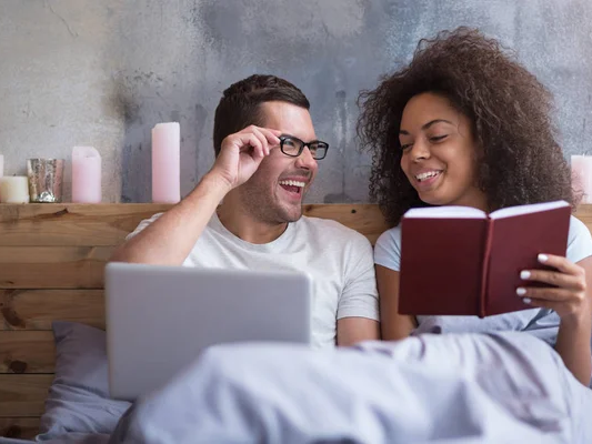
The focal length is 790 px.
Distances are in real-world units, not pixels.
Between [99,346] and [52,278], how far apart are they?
0.93 ft

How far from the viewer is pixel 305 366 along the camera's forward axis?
39.8 inches

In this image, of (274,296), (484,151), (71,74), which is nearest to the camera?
(274,296)

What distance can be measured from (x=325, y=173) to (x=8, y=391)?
3.66ft

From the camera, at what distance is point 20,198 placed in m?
2.24

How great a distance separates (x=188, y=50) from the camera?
238cm

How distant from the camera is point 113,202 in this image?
2.38 metres

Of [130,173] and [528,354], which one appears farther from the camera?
[130,173]

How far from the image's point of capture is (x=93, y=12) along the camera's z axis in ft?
7.76

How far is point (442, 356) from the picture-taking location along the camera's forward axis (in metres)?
1.25

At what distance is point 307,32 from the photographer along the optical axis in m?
2.40

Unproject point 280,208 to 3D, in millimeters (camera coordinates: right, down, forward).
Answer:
(-41, -36, 2056)

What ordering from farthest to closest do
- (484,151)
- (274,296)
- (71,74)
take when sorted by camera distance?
1. (71,74)
2. (484,151)
3. (274,296)

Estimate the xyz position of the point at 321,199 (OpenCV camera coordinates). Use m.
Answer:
(0.08, -0.07, 2.43)

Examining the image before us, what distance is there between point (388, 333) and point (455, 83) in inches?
26.1

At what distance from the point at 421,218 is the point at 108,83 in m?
1.29

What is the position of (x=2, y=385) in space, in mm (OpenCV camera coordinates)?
(-822, 459, 2218)

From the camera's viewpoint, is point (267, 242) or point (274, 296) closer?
point (274, 296)

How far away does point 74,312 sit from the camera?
2.21 meters

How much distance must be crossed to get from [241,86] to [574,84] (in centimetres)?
107

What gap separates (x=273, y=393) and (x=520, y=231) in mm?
694

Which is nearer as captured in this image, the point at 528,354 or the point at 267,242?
the point at 528,354

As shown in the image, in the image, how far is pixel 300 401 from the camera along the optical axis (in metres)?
0.98
